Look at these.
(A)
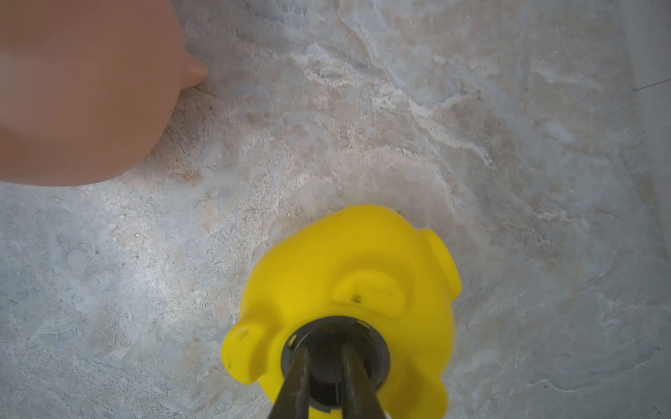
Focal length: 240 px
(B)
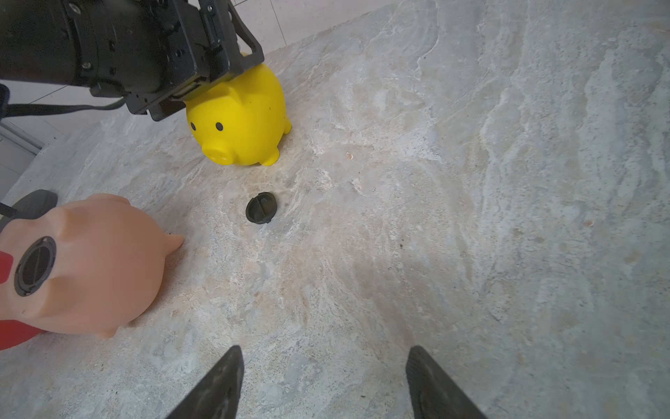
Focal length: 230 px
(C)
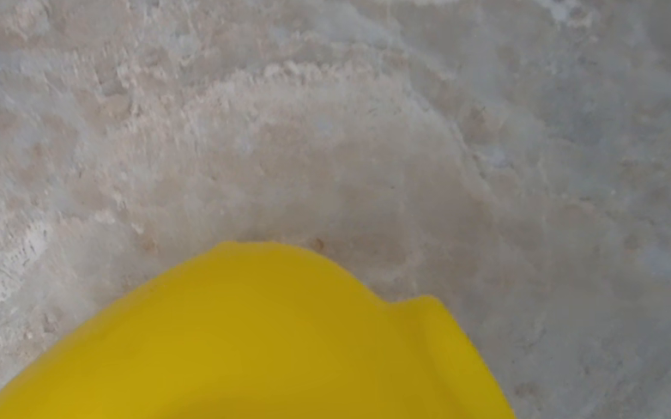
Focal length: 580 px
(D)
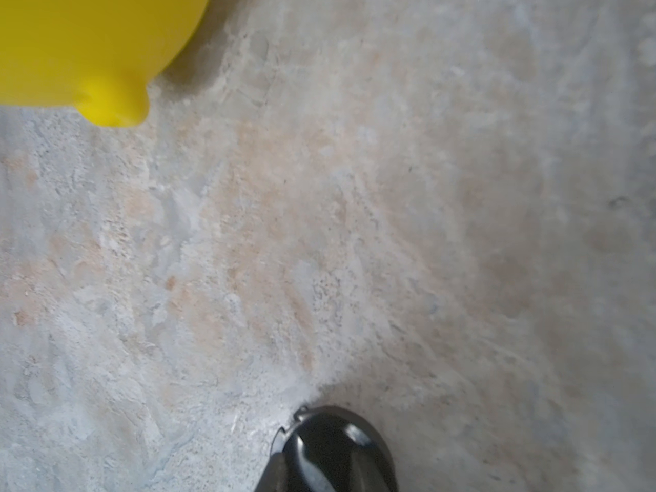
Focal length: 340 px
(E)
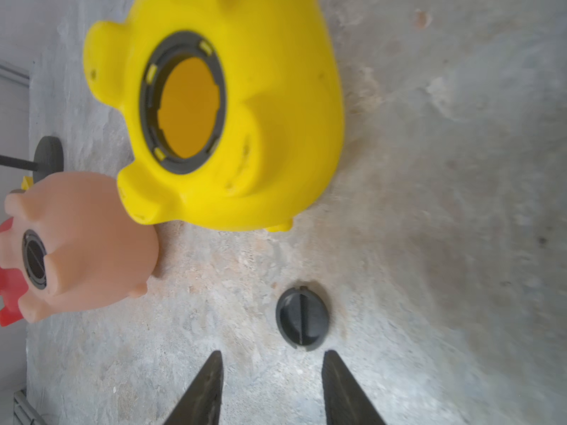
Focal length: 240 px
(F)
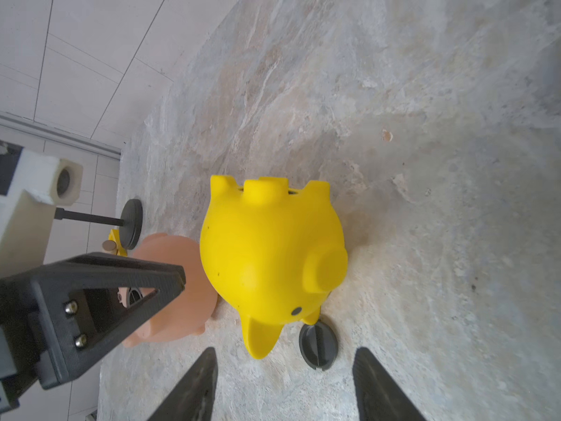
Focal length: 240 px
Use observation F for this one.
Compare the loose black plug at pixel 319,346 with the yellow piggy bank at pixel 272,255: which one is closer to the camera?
yellow piggy bank
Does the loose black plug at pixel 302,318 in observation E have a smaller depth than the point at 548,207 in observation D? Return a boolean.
False
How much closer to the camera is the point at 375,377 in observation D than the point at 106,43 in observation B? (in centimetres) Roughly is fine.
7
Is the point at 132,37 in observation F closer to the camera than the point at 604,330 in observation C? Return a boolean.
False
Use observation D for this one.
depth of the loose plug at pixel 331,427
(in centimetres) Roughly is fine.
9
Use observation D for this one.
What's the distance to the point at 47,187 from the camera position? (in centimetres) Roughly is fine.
14
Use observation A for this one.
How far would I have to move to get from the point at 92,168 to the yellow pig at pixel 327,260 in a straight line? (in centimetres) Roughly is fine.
13
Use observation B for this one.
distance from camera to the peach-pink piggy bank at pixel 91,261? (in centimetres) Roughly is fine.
19
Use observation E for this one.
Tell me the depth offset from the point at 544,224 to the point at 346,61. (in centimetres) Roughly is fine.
5
